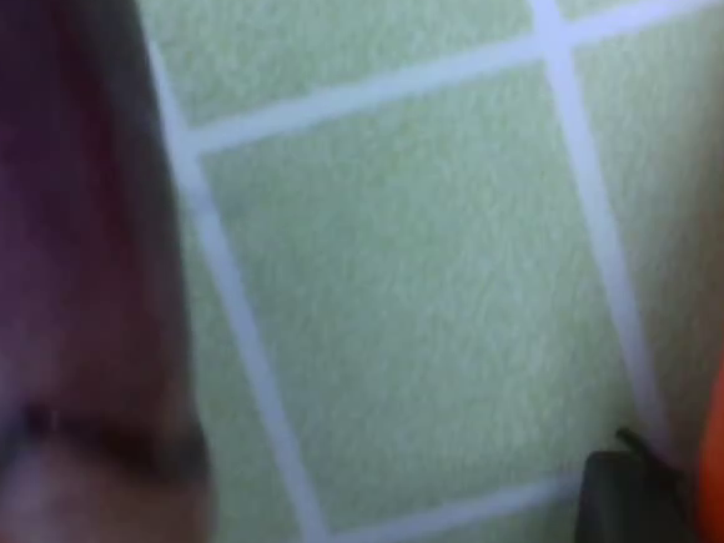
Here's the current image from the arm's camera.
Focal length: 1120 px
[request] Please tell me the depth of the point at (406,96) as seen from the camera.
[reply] 11.0cm.
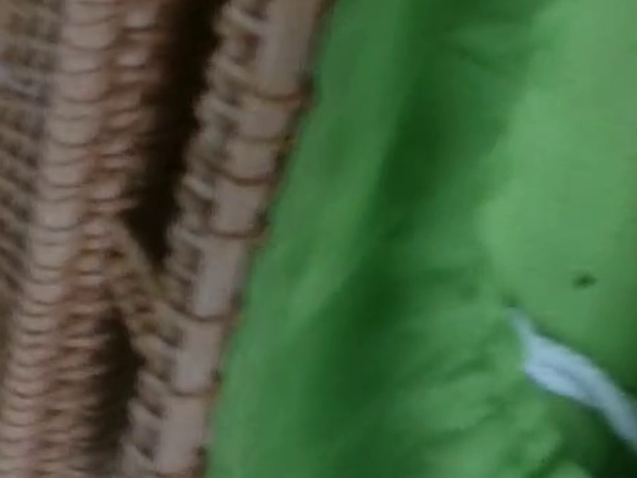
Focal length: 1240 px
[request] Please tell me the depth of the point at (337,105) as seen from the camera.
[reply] 14.5cm.
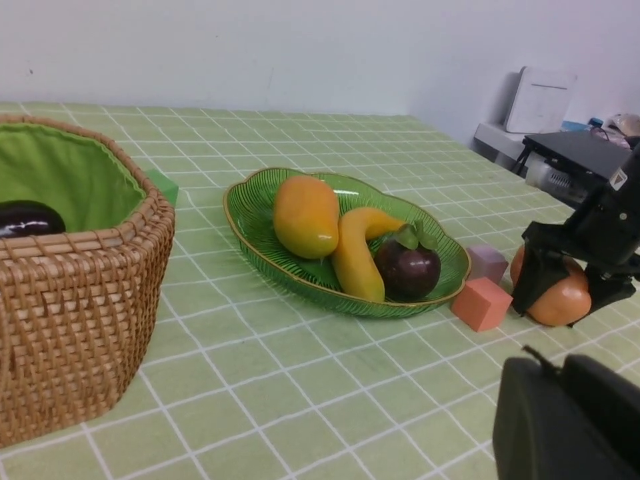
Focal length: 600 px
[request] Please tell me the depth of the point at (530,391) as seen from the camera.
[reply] 10.1cm.
